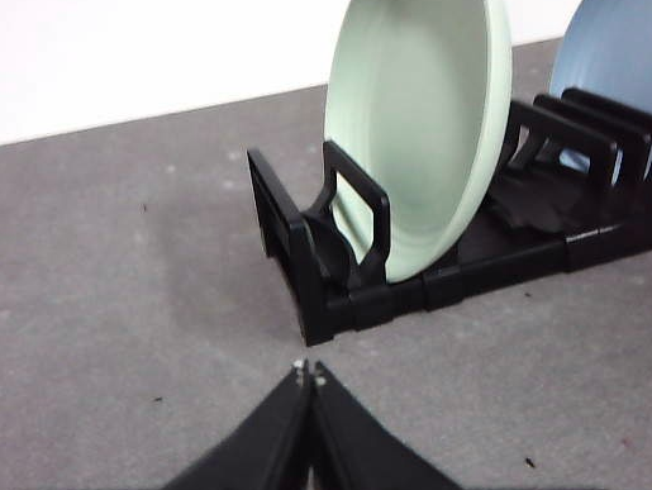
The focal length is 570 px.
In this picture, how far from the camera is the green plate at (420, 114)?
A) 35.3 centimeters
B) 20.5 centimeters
A) 35.3 centimeters

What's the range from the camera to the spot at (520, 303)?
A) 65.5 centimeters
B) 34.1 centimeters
B) 34.1 centimeters

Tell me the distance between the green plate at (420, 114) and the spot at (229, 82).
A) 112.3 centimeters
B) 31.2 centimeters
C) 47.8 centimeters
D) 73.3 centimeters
C) 47.8 centimeters

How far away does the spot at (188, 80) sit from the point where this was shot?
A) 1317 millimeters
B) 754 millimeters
B) 754 millimeters

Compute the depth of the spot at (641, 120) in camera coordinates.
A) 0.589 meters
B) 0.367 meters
B) 0.367 meters

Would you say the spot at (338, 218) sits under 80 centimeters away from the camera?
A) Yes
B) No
A) Yes

